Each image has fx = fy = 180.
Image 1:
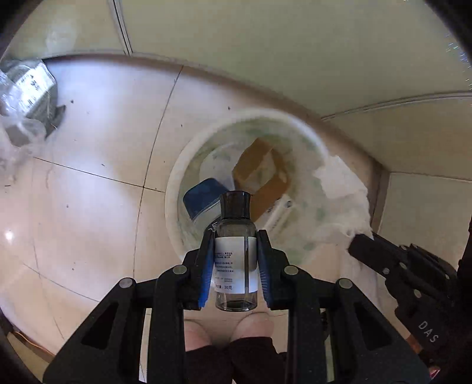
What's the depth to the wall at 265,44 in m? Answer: 0.148 m
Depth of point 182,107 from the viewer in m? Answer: 0.250 m
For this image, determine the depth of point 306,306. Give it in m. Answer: 0.053 m
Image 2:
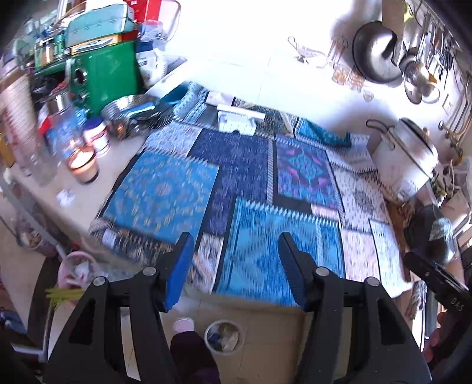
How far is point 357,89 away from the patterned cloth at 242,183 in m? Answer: 0.534 m
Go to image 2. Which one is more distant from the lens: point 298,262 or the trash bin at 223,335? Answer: the trash bin at 223,335
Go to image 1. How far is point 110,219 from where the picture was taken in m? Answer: 0.247 m
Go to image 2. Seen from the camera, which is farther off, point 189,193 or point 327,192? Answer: point 327,192
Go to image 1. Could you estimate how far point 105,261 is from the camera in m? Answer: 0.250 m
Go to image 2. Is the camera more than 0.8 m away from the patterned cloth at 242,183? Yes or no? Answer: no
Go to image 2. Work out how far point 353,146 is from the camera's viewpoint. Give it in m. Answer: 0.529 m
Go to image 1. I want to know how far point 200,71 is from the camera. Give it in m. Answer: 0.246 m
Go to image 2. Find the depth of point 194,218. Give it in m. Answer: 0.309 m
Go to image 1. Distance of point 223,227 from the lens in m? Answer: 0.109 m
